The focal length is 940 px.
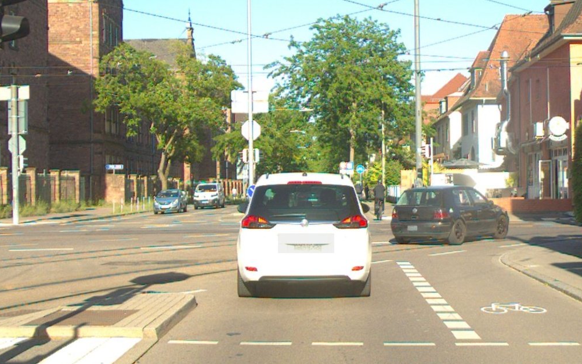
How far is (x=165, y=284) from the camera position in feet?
47.6

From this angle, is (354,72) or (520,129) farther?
(354,72)

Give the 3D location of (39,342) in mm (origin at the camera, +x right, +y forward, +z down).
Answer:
(-2337, 8968, 1431)

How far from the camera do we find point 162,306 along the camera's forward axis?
1076 cm

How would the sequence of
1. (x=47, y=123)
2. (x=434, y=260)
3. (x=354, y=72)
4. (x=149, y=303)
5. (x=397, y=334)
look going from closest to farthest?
(x=397, y=334)
(x=149, y=303)
(x=434, y=260)
(x=47, y=123)
(x=354, y=72)

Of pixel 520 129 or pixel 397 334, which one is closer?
pixel 397 334

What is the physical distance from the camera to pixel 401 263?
17.5 meters

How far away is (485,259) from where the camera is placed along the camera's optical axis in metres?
18.4

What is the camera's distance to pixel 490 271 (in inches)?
628

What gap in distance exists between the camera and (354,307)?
11.7 meters

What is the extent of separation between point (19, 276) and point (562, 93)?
31.6 meters

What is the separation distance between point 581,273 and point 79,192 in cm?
5581

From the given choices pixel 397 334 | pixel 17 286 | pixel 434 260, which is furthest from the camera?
pixel 434 260

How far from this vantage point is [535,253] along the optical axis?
729 inches

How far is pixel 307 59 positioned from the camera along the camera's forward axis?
79.2m

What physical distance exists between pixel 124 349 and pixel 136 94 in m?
72.5

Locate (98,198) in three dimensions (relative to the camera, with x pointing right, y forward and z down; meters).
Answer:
(-16.04, 80.02, 1.34)

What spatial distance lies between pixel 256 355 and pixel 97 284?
6.80 metres

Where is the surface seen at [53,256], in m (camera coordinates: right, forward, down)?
(-5.07, 20.53, 1.53)

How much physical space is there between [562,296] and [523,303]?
84cm

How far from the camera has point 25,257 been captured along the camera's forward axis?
20567mm

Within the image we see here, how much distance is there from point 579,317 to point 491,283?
3.56 m

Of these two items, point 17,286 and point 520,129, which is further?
point 520,129
